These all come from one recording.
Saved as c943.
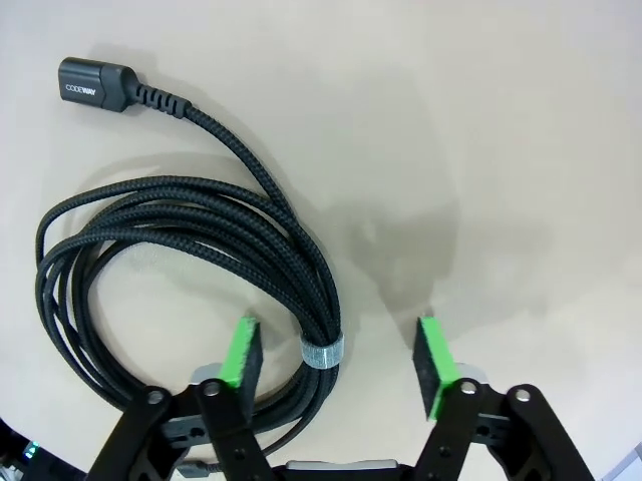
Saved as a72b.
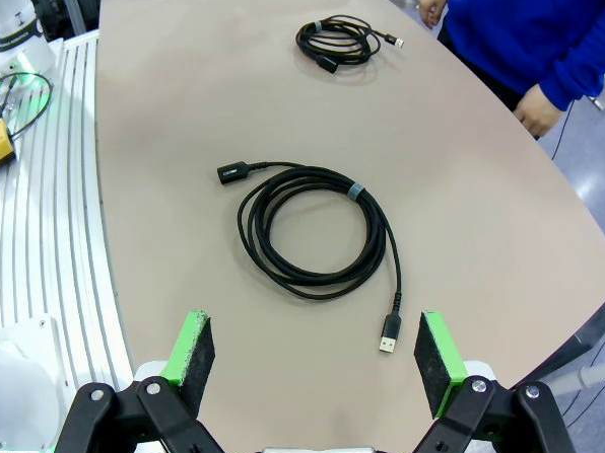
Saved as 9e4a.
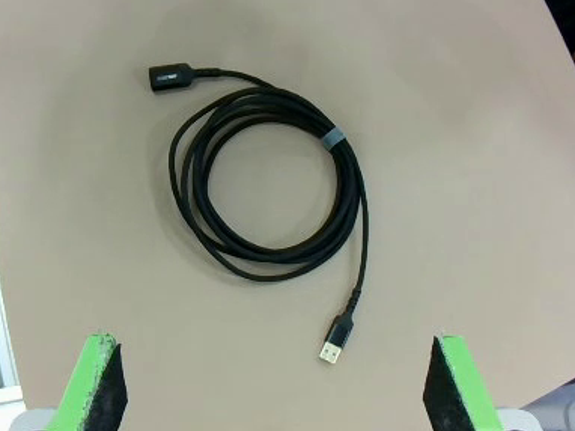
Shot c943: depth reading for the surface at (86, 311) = 0.146 m
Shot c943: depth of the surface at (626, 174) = 0.116 m
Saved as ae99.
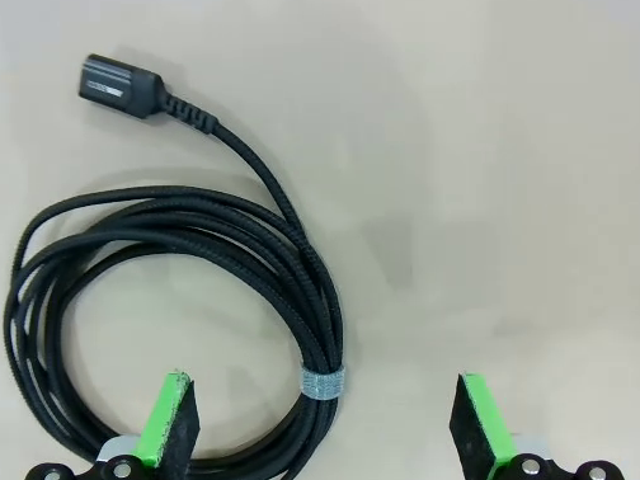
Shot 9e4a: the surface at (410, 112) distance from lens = 0.464 m
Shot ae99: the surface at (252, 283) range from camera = 0.157 m
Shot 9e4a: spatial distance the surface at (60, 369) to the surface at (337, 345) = 0.193 m
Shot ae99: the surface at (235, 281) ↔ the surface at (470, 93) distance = 0.114 m
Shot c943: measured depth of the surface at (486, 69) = 0.106 m
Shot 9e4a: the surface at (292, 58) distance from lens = 0.444 m
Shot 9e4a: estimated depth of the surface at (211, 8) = 0.435 m
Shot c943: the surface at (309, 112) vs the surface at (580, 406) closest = the surface at (309, 112)
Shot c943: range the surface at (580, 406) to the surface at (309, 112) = 0.225 m
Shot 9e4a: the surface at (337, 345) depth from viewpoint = 0.384 m
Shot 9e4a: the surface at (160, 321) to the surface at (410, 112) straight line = 0.272 m
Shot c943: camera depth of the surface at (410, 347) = 0.153 m
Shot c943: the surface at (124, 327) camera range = 0.157 m
